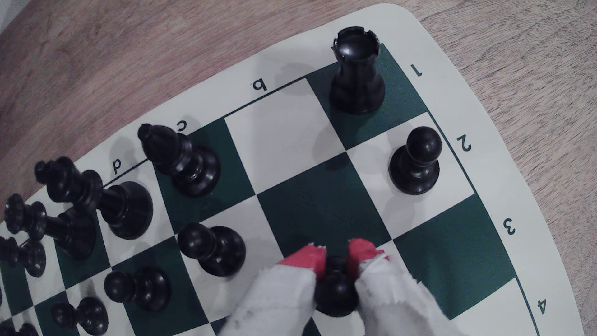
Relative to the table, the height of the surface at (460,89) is 0.000 meters.
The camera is 0.138 meters above the table.
